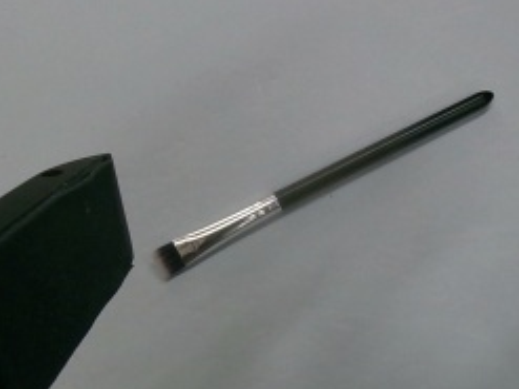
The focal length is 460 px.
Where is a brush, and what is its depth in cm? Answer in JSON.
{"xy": [324, 177], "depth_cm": 17.8}
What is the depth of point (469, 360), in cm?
15.6
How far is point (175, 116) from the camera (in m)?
0.185
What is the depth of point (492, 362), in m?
0.156
